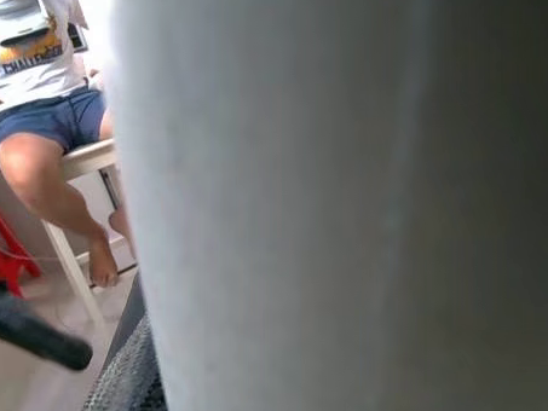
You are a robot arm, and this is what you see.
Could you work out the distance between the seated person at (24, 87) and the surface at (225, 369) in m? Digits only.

1.406

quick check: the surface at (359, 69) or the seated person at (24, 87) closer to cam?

surface at (359, 69)

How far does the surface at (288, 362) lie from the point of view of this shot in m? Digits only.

0.053

